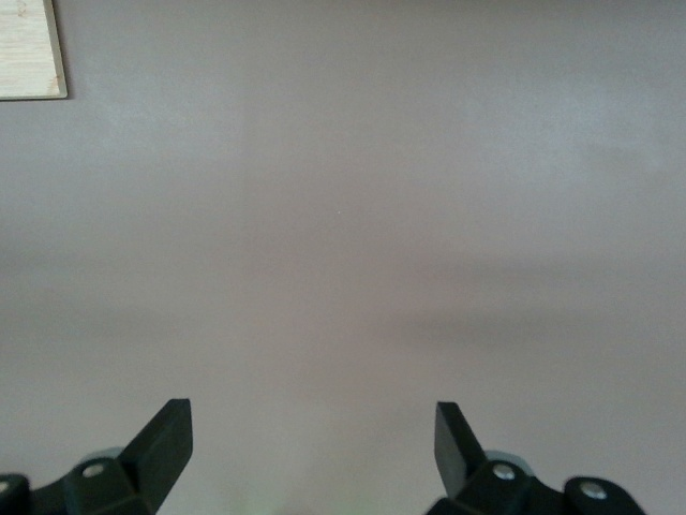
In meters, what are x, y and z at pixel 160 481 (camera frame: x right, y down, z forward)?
(-0.057, 0.068, 0.126)

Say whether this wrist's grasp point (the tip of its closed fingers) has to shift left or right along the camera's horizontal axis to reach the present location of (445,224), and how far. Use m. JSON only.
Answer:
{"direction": "right", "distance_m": 0.149}

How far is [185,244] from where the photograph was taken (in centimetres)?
56.7

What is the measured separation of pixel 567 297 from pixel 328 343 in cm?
35.8

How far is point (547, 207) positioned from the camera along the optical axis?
0.579 metres

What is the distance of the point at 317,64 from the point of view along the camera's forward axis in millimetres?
527

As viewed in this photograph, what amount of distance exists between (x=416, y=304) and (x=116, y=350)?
438 millimetres

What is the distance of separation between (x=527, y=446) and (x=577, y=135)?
0.478 meters

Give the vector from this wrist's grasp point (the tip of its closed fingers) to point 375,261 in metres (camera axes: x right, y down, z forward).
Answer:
(0.053, -0.057, 0.420)

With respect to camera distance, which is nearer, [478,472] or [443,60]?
[478,472]

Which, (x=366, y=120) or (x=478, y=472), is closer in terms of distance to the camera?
(x=478, y=472)

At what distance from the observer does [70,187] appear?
54.4 centimetres

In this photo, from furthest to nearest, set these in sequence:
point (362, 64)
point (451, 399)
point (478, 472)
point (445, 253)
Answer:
point (451, 399), point (445, 253), point (362, 64), point (478, 472)

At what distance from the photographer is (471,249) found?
1.925 ft

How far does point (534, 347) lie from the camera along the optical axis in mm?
622

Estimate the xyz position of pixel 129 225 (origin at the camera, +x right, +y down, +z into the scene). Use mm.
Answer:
(-293, -45, 559)

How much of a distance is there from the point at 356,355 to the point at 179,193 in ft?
1.103

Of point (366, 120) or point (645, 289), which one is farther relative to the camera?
point (645, 289)

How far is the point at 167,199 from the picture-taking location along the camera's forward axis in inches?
21.80

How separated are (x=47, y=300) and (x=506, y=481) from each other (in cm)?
65.8

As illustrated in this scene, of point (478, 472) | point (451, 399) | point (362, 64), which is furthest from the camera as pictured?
point (451, 399)

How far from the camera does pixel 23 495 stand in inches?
4.01

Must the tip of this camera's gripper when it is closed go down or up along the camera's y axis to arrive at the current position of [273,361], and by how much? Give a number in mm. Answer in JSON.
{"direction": "down", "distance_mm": 90}

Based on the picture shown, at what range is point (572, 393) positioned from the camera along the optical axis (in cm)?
64.1

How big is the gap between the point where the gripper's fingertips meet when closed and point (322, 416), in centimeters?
50.1

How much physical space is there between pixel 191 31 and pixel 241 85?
0.087 m

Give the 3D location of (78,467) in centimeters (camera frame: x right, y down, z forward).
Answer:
(-8.3, 6.5, 12.8)
